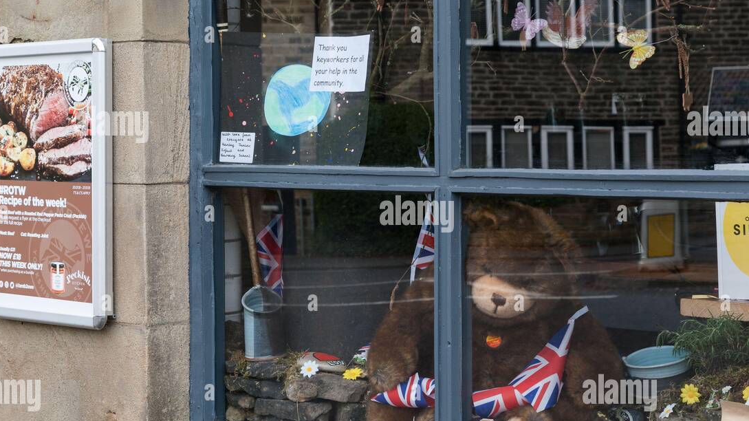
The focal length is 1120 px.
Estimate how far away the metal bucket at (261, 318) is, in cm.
500.0
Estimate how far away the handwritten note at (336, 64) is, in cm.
467.2
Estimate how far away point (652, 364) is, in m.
4.082
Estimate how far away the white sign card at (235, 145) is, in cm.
489.1
